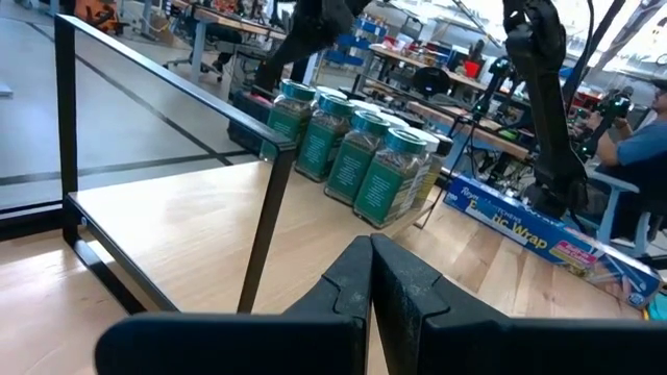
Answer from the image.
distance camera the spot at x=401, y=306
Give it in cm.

Roughly 6.9 centimetres from the viewpoint.

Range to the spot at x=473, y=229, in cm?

Estimated at 59.7 centimetres.

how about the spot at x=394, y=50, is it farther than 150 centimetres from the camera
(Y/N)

Y

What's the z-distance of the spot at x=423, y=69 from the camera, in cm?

330.2 centimetres or so.

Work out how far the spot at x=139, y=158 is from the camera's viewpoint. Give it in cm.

Roughly 194.3 centimetres.

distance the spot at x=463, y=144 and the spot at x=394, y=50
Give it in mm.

It comes to 1894 millimetres.

